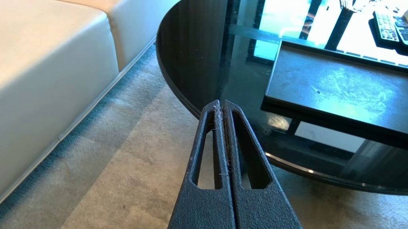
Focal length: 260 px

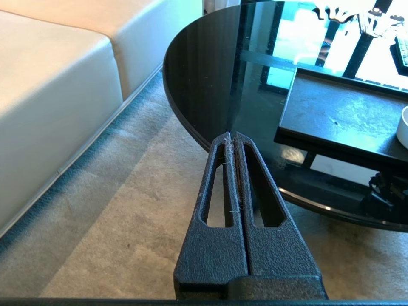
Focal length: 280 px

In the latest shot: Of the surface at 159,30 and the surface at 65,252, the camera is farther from the surface at 159,30.
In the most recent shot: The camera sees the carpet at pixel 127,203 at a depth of 94.5 cm.
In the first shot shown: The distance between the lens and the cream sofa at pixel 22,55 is 66.1 cm.
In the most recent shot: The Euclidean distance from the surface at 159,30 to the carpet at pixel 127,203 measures 74.2 cm.
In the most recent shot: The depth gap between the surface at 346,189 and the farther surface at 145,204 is 48.9 cm.
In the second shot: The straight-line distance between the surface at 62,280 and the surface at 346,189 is 76.1 cm.
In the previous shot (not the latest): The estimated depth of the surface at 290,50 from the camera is 69.0 cm.
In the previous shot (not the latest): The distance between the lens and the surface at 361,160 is 45.7 cm.
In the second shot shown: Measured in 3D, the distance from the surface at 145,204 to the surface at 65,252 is 27.1 cm.
